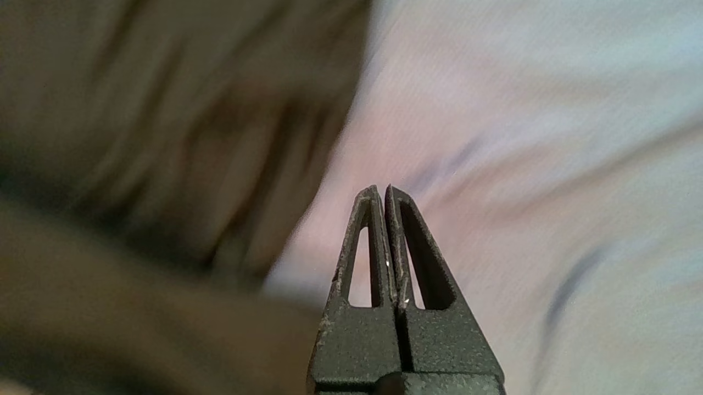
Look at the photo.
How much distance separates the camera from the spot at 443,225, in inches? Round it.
Approximately 8 inches.
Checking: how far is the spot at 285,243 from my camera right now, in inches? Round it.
The depth is 8 inches.
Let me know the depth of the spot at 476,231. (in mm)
That's 204 millimetres.
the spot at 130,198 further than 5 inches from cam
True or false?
true
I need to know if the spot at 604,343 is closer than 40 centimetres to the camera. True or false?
true
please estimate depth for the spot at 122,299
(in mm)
Its depth is about 196 millimetres.
